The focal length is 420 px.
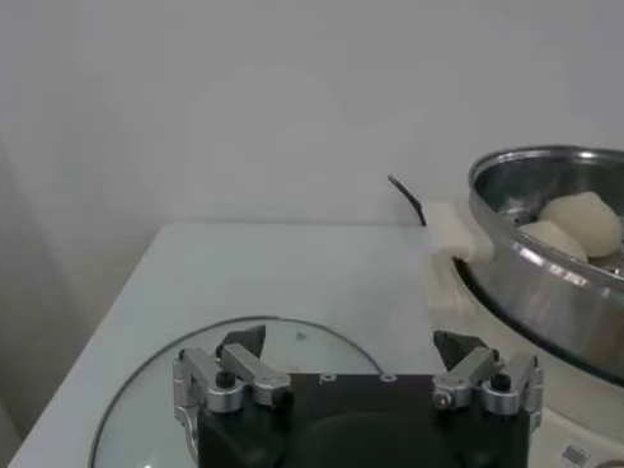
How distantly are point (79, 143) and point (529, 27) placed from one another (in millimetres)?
680

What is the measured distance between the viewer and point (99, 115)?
2.074ft

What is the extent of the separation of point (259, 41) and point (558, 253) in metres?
0.48

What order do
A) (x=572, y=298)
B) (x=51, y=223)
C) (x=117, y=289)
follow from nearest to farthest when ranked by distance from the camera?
1. (x=572, y=298)
2. (x=51, y=223)
3. (x=117, y=289)

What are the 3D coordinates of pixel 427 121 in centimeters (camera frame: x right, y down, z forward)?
(17.7, -17.1, 63.0)

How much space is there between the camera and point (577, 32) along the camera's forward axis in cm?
56.7

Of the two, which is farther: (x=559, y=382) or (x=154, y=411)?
(x=154, y=411)

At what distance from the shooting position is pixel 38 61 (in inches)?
23.49

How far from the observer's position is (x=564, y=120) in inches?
24.82

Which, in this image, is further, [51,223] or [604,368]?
[51,223]

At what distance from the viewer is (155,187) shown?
0.69 meters

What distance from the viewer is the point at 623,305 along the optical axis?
24.0 cm

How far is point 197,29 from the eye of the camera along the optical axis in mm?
574

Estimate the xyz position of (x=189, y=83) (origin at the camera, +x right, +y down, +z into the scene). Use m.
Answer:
(-0.175, -0.217, 0.609)

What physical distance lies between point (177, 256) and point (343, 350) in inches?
11.83

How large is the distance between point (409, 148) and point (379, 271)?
20.2cm

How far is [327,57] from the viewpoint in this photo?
0.59 metres

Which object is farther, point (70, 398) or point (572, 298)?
point (70, 398)

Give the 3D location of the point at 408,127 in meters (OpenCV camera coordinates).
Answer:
(0.148, -0.162, 0.635)

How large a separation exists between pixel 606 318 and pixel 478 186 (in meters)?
0.16

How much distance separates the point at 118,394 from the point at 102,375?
0.04m

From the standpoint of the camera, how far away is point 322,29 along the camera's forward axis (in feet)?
1.87

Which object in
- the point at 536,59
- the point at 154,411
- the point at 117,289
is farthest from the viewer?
the point at 117,289
